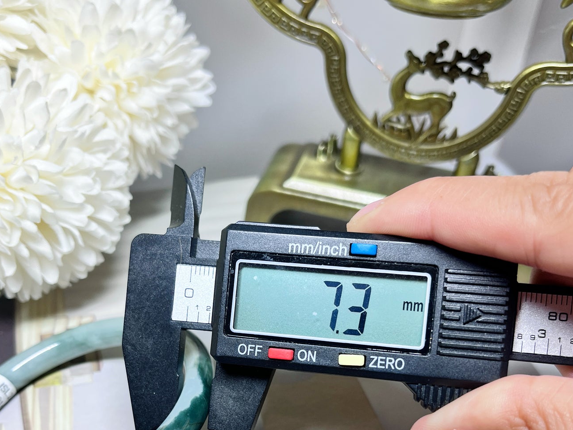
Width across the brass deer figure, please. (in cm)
2.1 cm

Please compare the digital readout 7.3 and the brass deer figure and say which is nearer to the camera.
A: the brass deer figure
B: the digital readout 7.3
B

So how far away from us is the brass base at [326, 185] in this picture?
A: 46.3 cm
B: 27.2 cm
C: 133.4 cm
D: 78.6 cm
B

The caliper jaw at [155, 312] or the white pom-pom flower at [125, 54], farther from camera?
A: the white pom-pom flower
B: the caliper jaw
A

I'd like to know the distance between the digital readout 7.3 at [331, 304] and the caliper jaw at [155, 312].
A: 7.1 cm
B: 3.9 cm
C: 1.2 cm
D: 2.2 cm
B

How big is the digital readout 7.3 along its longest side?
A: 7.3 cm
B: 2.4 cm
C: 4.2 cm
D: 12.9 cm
C

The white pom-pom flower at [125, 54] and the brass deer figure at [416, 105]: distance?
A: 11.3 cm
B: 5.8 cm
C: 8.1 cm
C

